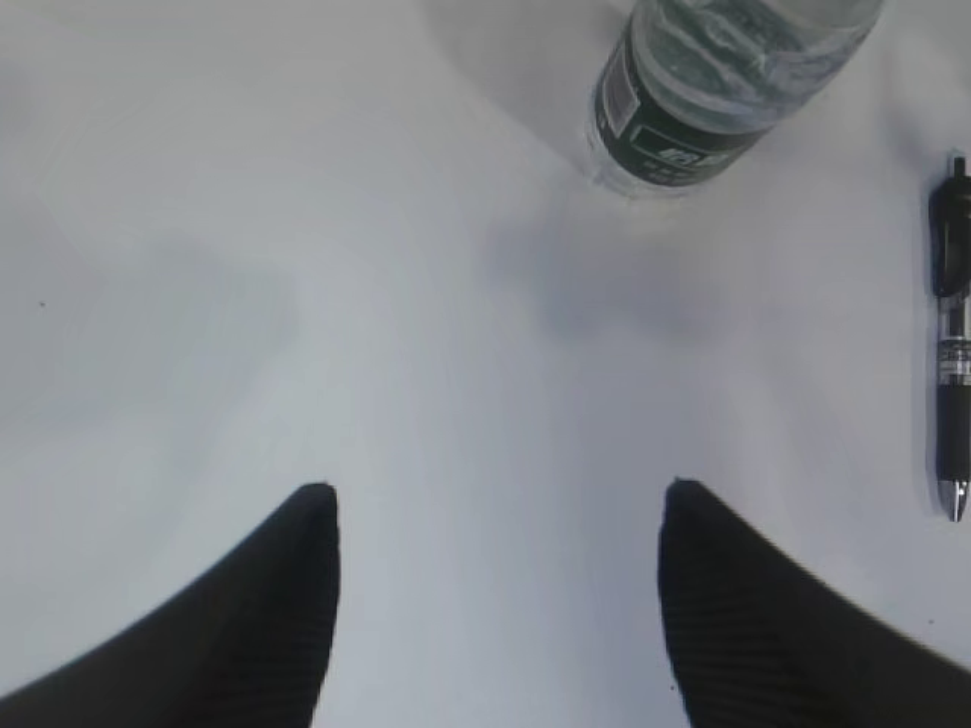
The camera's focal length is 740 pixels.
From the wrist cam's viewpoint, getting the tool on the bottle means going up.
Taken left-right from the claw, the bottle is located 53 millimeters to the right.
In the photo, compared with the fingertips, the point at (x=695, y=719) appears lower.
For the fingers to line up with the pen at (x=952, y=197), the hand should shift 177 millimeters to the right.
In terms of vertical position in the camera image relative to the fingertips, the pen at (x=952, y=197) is further up.
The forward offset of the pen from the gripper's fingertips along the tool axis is 192 millimeters.
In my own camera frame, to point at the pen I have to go up.
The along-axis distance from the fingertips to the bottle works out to 105 millimeters.
